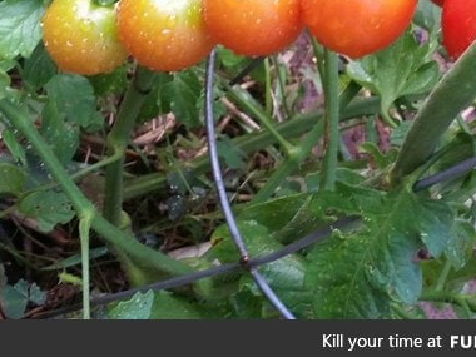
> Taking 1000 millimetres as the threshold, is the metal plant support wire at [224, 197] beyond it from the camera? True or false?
false
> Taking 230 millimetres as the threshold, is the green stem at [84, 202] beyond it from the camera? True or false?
true
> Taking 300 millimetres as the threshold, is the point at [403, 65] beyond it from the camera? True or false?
true
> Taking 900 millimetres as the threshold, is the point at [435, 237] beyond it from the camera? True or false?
false
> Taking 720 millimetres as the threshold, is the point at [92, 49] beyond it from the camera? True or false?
false
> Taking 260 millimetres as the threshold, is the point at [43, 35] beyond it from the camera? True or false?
true
